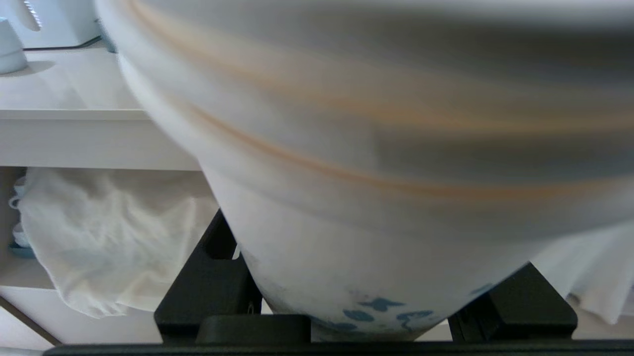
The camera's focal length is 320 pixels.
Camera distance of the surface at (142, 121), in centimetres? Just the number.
41.9
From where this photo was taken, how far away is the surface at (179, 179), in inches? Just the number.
29.1
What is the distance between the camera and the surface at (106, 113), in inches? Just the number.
16.4
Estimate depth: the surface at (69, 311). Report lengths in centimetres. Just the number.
84.6
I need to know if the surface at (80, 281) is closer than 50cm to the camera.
No.
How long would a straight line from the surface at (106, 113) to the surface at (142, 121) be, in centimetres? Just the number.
4.6
